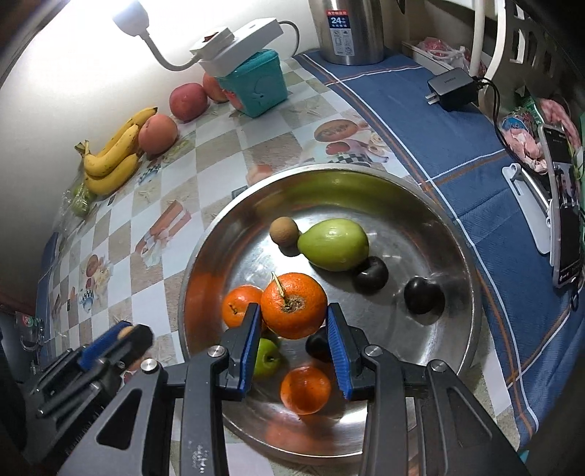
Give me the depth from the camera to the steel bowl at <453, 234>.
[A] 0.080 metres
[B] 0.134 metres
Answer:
[B] 0.134 metres
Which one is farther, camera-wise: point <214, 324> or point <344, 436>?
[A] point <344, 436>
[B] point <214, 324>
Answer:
[B] point <214, 324>
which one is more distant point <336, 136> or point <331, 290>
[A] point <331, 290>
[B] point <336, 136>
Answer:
[B] point <336, 136>
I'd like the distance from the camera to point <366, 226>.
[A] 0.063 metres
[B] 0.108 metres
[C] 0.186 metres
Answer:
[C] 0.186 metres
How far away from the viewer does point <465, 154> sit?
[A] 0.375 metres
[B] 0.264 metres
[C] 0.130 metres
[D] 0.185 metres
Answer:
[D] 0.185 metres
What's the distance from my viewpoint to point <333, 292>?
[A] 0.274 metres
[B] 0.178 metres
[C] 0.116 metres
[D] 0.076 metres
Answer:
[B] 0.178 metres
